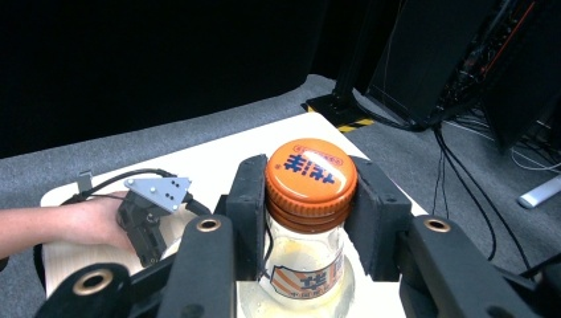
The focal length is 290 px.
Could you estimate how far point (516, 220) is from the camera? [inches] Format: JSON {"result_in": 53.2}
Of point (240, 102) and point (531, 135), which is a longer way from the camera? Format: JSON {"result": "point (531, 135)"}
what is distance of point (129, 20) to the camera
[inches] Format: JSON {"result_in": 39.9}
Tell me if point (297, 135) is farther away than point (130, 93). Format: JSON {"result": false}
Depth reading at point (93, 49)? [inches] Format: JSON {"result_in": 40.1}
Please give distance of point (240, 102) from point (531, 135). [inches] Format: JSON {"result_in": 73.9}
